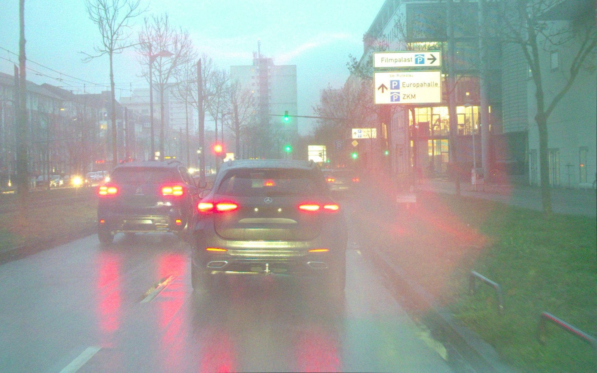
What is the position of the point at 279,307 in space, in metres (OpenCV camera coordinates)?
(-0.19, 1.38, 11.83)

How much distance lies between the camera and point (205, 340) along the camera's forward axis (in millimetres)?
11732

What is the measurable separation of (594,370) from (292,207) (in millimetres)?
5321

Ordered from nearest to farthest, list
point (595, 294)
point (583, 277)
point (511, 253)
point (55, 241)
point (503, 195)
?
point (595, 294) < point (583, 277) < point (511, 253) < point (55, 241) < point (503, 195)

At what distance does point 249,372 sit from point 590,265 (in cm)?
516

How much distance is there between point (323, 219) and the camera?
11872 mm

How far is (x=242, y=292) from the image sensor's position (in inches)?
464

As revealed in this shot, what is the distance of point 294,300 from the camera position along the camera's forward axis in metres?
11.8

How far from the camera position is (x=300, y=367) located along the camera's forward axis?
11742mm

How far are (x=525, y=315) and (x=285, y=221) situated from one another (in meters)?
3.26

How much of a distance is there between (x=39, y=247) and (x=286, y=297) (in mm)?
8482

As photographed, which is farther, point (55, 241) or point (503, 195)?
point (503, 195)

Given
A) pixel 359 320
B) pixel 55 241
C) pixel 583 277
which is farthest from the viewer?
pixel 55 241

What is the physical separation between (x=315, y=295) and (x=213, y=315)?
1.15 m

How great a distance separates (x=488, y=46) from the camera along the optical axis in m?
30.8

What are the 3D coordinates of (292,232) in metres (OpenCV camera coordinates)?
(-0.04, 0.55, 11.84)

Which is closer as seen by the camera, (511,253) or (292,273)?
(292,273)

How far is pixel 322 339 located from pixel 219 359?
3.77 feet

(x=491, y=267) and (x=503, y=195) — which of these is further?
(x=503, y=195)

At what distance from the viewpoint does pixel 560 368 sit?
7130 millimetres

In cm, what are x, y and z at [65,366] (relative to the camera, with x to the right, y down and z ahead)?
(-173, 137, 800)

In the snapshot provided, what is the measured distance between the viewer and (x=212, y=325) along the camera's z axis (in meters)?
11.8

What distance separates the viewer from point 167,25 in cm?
4988
